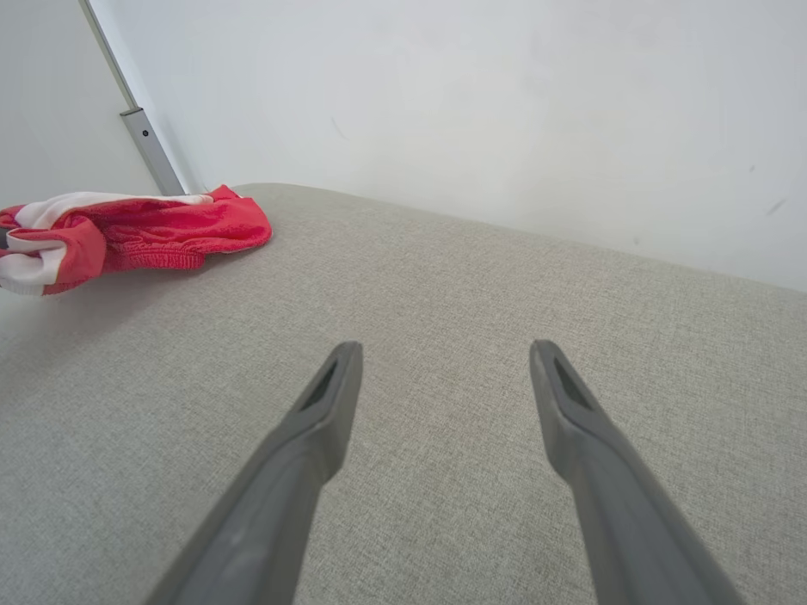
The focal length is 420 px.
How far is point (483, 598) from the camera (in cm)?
15.7
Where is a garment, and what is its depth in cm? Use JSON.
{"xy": [83, 235], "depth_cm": 27.1}
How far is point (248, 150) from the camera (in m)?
0.756
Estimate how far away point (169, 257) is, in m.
0.330
